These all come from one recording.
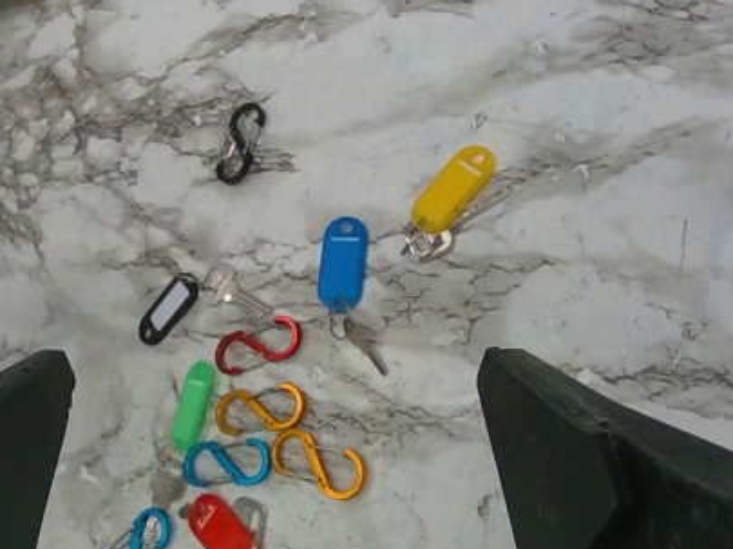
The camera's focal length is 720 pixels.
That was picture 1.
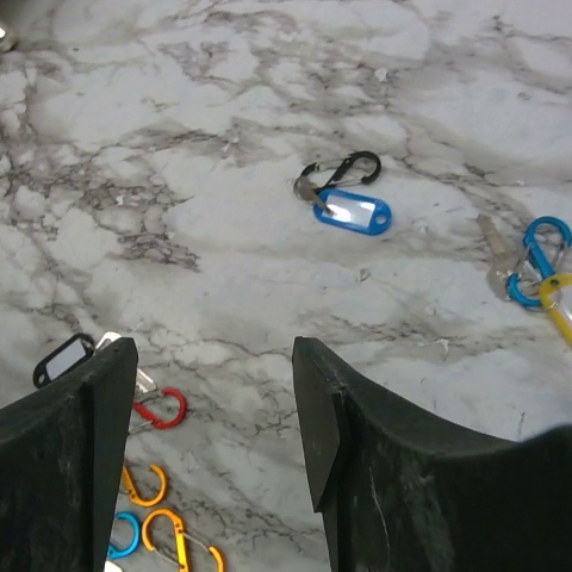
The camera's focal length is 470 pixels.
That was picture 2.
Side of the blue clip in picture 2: right.
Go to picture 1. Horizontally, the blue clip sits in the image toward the left.
